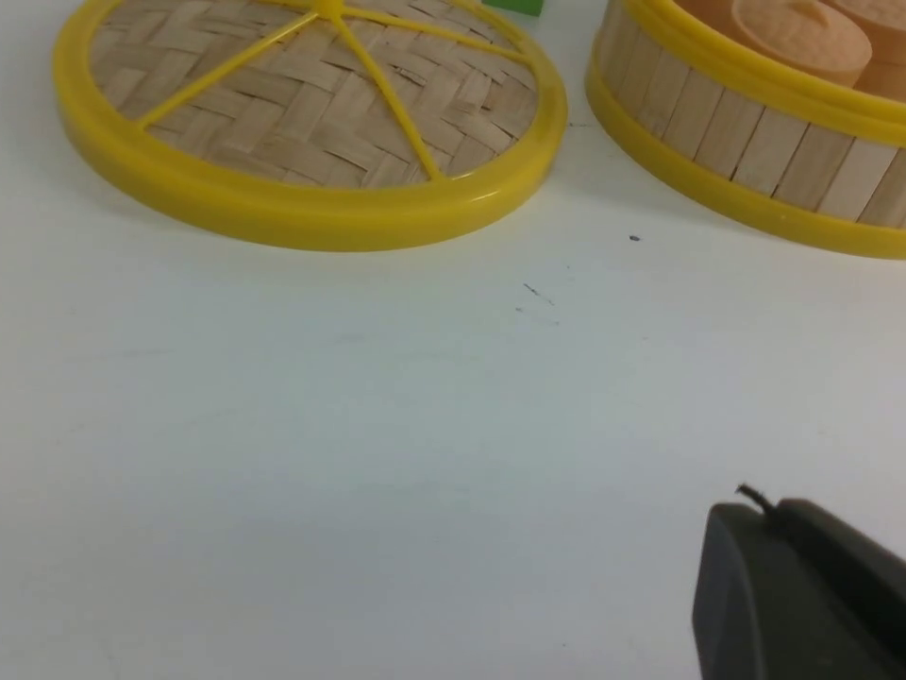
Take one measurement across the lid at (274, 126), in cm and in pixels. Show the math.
Actual size ≈ 20.3 cm
Opposite edges: (65, 126), (565, 126)
Apparent size = 565 - 65 = 500 px
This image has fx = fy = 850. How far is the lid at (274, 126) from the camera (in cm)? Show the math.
Depth = focal length × actual size / apparent size = 850 × 20.3 / 500 = 34.5 cm
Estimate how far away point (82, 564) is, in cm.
21.3
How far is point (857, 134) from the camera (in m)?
0.330
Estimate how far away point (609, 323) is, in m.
0.309
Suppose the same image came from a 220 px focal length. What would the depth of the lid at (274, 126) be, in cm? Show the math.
Depth = focal length × actual size / apparent size = 220 × 20.3 / 500 = 8.9 cm
